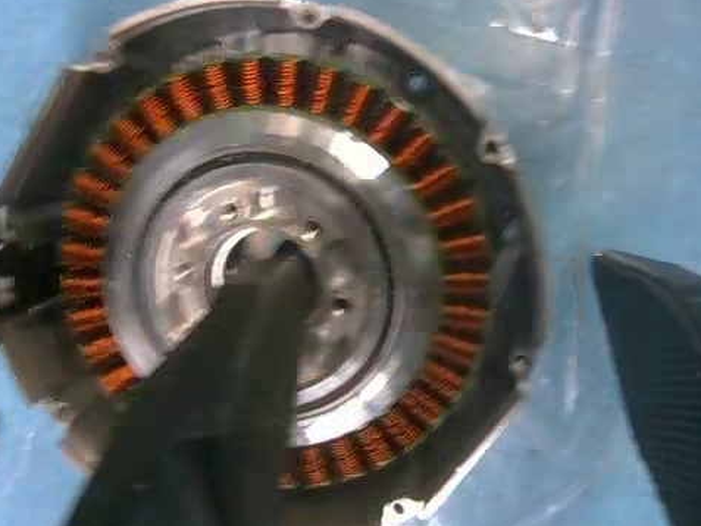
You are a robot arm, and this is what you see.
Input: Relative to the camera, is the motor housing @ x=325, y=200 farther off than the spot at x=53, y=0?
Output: No.
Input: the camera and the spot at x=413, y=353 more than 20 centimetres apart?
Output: No.
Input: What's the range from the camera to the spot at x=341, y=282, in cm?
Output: 10.5 centimetres.
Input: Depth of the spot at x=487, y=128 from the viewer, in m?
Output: 0.096 metres.
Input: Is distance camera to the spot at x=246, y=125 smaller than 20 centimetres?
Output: Yes.
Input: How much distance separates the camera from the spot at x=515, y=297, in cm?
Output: 10.1 centimetres.
